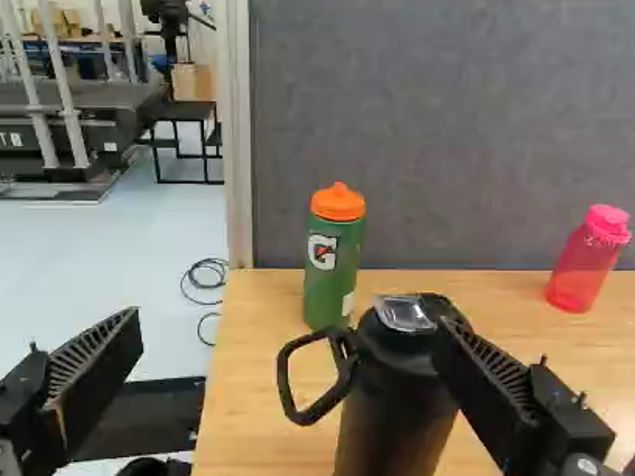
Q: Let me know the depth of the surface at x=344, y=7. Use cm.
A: approx. 51.1 cm
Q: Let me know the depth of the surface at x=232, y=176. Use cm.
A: approx. 58.5 cm
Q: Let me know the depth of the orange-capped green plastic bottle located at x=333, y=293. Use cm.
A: approx. 50.6 cm
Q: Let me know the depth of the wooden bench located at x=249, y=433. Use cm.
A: approx. 39.9 cm
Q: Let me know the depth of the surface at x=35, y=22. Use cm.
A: approx. 411.4 cm
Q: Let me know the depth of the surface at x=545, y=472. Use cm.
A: approx. 11.4 cm
